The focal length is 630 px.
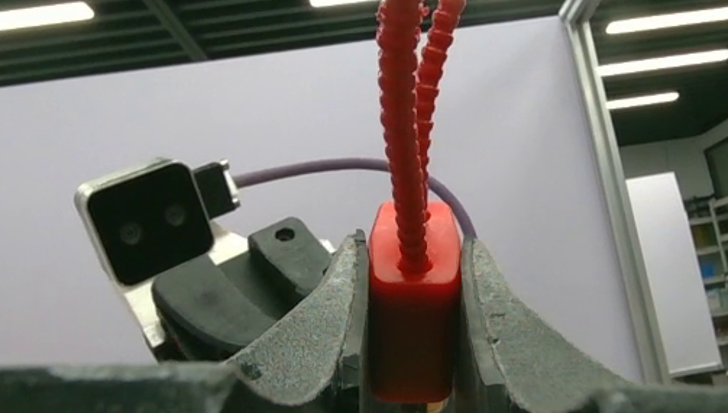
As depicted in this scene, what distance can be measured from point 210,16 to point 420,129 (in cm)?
304.1

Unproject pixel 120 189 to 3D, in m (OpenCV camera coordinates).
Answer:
(-0.092, -0.007, 0.248)

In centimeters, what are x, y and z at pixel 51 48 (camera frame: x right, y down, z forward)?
(-148.9, -76.1, 311.1)

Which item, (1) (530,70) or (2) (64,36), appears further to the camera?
(2) (64,36)

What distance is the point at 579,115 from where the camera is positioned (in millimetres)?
841

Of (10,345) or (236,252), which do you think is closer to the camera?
(236,252)

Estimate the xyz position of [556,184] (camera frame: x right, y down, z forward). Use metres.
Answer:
(0.261, -0.029, 0.826)

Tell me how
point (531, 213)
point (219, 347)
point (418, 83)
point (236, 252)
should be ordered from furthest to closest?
point (531, 213), point (236, 252), point (219, 347), point (418, 83)

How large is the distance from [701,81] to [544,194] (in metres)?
4.897

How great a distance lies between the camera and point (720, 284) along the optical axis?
18.321 feet

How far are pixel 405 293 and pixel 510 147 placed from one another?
75.6cm

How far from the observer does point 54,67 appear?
128.52 inches

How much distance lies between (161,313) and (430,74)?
0.145 metres

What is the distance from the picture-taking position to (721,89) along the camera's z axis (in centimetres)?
506.8

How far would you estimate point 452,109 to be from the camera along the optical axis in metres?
0.856

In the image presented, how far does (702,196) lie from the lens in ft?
18.765

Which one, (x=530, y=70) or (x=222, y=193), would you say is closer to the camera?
(x=222, y=193)

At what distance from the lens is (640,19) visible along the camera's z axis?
3589 mm

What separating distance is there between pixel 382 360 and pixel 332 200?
0.726 metres

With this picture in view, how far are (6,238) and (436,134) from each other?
581 mm

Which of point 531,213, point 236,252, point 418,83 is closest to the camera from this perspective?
point 418,83

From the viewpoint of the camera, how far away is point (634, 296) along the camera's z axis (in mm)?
786

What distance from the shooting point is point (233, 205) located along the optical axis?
0.282 metres
